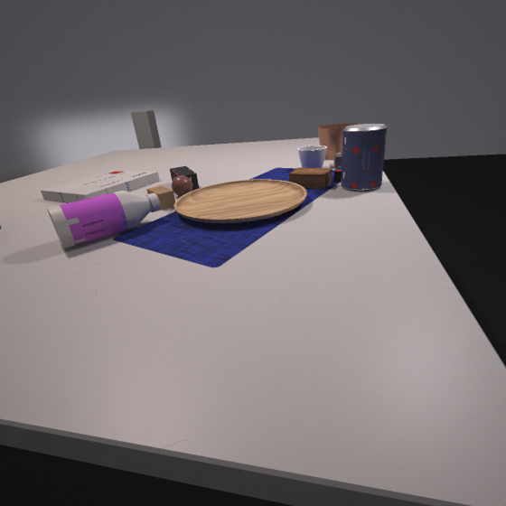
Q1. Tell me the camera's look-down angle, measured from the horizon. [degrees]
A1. 26 degrees

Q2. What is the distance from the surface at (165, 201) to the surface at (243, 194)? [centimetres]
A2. 15 centimeters

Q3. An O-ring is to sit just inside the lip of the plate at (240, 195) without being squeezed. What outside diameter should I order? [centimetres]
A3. 23 centimeters

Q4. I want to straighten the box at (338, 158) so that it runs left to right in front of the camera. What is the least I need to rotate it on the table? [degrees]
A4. 81 degrees

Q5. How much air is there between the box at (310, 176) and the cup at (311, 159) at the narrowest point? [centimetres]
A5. 8 centimeters

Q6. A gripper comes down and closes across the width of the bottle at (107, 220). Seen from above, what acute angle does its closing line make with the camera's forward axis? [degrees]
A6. 38 degrees

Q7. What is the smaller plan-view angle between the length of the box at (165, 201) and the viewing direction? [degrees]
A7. 34 degrees

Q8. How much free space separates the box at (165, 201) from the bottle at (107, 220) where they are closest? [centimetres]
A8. 4 centimeters

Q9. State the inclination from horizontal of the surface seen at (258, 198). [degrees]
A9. 0 degrees

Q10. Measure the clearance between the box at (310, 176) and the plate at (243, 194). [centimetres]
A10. 1 centimeter

